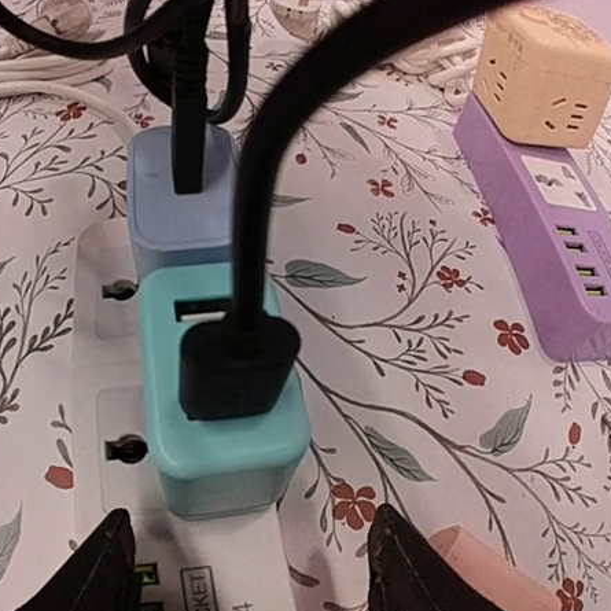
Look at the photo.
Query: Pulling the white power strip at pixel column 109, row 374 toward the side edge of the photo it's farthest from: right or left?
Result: Right.
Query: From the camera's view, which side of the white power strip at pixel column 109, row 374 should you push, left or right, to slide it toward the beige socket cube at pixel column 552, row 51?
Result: Left.
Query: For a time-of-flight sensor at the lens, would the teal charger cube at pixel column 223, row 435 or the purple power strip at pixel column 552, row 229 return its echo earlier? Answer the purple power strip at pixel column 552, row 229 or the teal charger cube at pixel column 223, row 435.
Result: The teal charger cube.
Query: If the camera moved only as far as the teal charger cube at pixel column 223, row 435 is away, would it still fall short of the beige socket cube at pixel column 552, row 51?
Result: Yes.
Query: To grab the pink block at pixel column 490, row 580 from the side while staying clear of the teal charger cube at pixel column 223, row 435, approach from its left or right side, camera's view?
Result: Right.
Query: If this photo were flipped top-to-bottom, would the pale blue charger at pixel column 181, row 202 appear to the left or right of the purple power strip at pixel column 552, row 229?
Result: Left.
